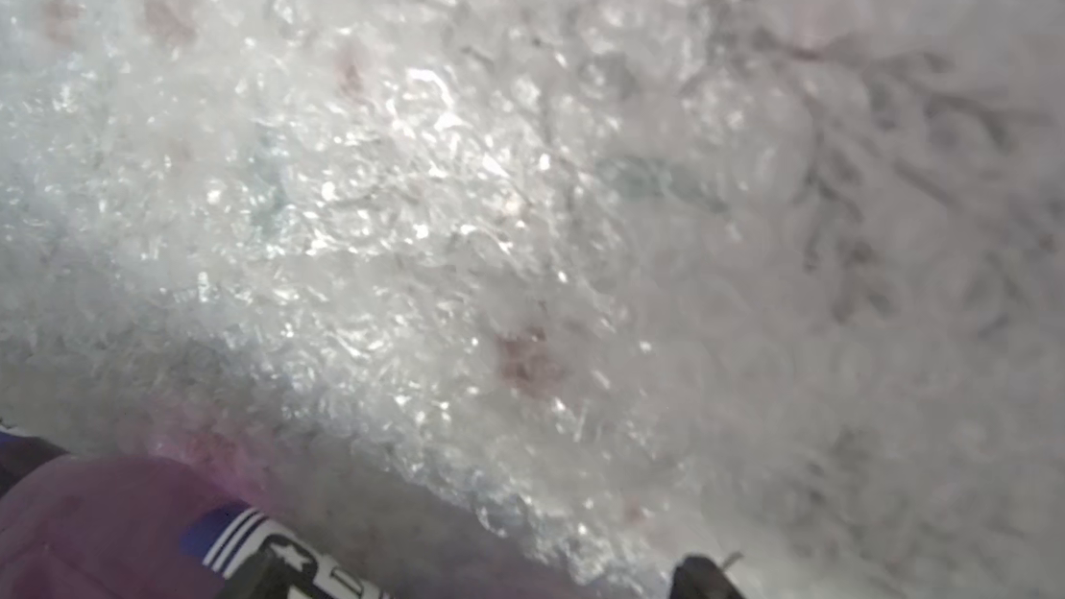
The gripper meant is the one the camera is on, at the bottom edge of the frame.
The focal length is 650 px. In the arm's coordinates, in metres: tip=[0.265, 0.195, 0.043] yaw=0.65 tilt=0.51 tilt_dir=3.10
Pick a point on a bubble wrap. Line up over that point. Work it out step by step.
Bubble wrap: pixel (438, 176)
Where the gripper would land: (548, 489)
Offset right in the image: about -0.022 m
Offset up in the image: about 0.056 m
Image right, in the arm's axes = (cos(yaw), sin(yaw)) = (cos(0.65), sin(0.65)) = (0.796, 0.605)
Image up, in the arm's axes = (-sin(yaw), cos(yaw)) = (-0.605, 0.796)
Move = offset right * image right + offset up * image up = -0.022 * (0.796, 0.605) + 0.056 * (-0.605, 0.796) = (-0.051, 0.031) m
Target = tip + move = (0.265, 0.195) + (-0.051, 0.031) = (0.214, 0.226) m
Distance to move = sqrt((-0.051)^2 + 0.031^2) = 0.060 m
Lined up already (within 0.02 m)? 0.060 >= 0.02, so no
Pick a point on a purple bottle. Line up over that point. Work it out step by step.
Purple bottle: pixel (85, 551)
Where the gripper would land: (548, 489)
Offset right in the image: about -0.076 m
Offset up in the image: about -0.009 m
Image right, in the arm's axes = (cos(yaw), sin(yaw)) = (cos(0.65), sin(0.65)) = (0.796, 0.605)
Image up, in the arm's axes = (-sin(yaw), cos(yaw)) = (-0.605, 0.796)
Move = offset right * image right + offset up * image up = -0.076 * (0.796, 0.605) + (-0.009) * (-0.605, 0.796) = (-0.055, -0.053) m
Target = tip + move = (0.265, 0.195) + (-0.055, -0.053) = (0.210, 0.142) m
Distance to move = sqrt((-0.055)^2 + (-0.053)^2) = 0.076 m
Lined up already (within 0.02 m)? 0.076 >= 0.02, so no
